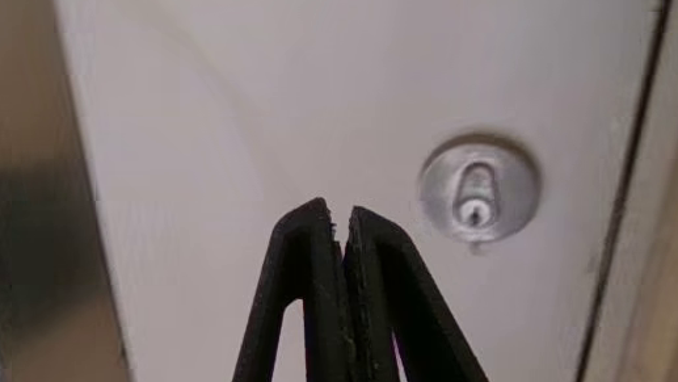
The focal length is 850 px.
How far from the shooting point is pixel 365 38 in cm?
34.2

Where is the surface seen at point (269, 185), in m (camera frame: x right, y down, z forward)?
(-0.033, -0.002, 0.391)

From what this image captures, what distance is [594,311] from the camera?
0.384 metres

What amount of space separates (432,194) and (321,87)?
0.065m

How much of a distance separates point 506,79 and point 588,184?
2.18 inches

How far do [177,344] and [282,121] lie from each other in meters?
0.159

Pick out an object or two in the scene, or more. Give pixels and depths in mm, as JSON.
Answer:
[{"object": "round silver lock", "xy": [478, 191], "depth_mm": 363}]

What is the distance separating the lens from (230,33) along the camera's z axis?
35.4cm

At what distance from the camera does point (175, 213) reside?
41.3cm

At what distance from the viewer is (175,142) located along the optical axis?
0.391 meters

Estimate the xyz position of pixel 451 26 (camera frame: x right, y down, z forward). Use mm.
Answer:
(41, -61, 331)

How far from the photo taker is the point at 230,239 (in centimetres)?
41.2

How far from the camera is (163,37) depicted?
0.364 meters

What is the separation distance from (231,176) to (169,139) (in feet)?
0.108

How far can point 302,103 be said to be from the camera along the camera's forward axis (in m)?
0.363
